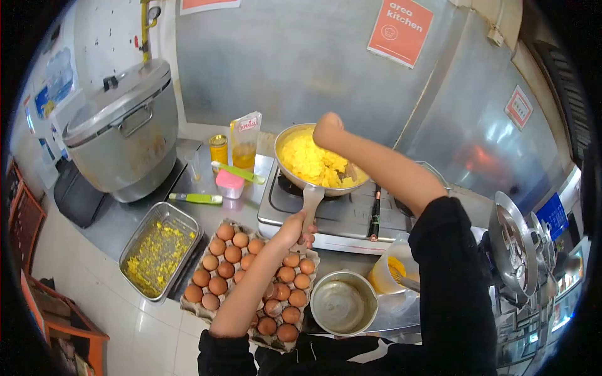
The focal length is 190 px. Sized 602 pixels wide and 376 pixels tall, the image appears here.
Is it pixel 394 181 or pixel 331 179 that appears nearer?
pixel 394 181

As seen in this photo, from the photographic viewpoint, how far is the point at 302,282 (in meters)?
0.452

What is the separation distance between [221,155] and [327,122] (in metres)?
0.465

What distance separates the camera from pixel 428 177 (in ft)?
0.728

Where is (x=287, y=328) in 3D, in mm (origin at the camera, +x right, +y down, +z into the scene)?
(-31, 314, 364)

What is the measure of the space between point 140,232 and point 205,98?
0.658m

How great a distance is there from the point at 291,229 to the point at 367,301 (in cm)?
36.9

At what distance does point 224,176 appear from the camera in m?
0.623

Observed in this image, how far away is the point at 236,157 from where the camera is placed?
0.659m

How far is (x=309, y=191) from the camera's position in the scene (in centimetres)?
46.8

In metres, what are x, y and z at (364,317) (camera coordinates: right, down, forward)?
(0.188, 0.372, 0.464)

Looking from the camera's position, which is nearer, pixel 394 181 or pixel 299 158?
pixel 394 181

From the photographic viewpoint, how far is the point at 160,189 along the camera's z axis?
64.9 cm

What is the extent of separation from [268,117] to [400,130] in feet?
2.126

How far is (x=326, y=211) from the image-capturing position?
579mm

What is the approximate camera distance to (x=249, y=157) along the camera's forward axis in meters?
0.690

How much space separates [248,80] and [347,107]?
0.446 meters

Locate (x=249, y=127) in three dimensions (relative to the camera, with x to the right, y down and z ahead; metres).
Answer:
(-0.173, -0.221, 0.609)

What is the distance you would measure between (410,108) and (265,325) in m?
0.950

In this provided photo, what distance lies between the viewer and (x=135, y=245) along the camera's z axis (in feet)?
1.425
